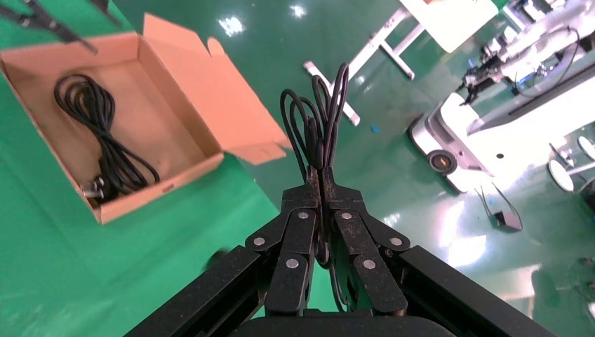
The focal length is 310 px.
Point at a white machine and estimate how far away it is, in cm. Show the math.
Position in the image: (488, 144)
Opposite edges: (493, 55), (553, 139)
Span in the image = √((553 - 493)² + (139 - 55)²) = 103 px
Real span ≈ 52.5 cm
Distance from the camera = focal length × real span / span in the image = 310 × 52.5 / 103 = 158.0 cm
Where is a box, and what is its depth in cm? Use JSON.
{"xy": [193, 114], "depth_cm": 47.3}
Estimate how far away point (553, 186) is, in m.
2.965
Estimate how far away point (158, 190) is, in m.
0.401
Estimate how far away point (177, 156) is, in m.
0.471
